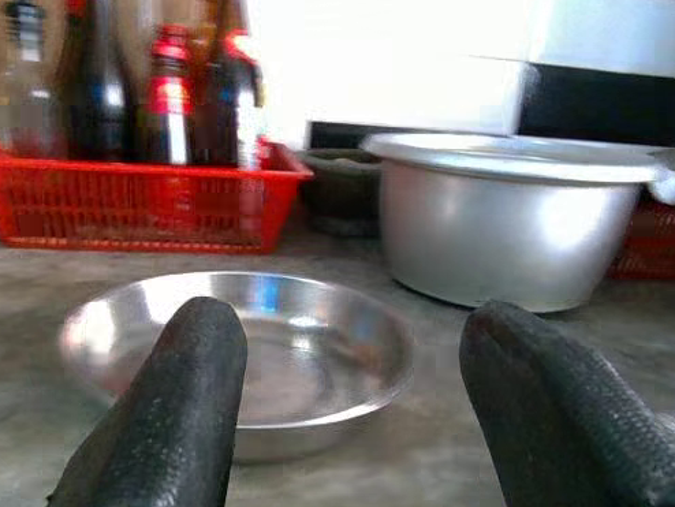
Prompt: Can you tell how far the bowl near x=312, y=360 is from the camera in inches? Just the number.
Response: 12.8

Prompt: What's the distance to the spot at pixel x=56, y=302 from the camera position in inches? Just the number.
Response: 15.1

Prompt: Can you tell how far the spot at pixel x=450, y=200 is from the camera in inches? Just the number.
Response: 16.3

Prompt: Taking depth into account, what's the distance between the spot at pixel x=394, y=461 and the bowl near x=312, y=360 in inches? Just the number.
Response: 3.3

Prompt: Estimate the distance from the camera to the spot at pixel x=394, y=461. Give it in inches. Just the number.
Response: 10.2

Prompt: Relative to the camera, is the spot at pixel x=161, y=215 farther off than the spot at pixel x=517, y=25? (yes/no)
Response: no

Prompt: The spot at pixel x=69, y=202 is how far from the camera in inches? Just the number.
Response: 18.6

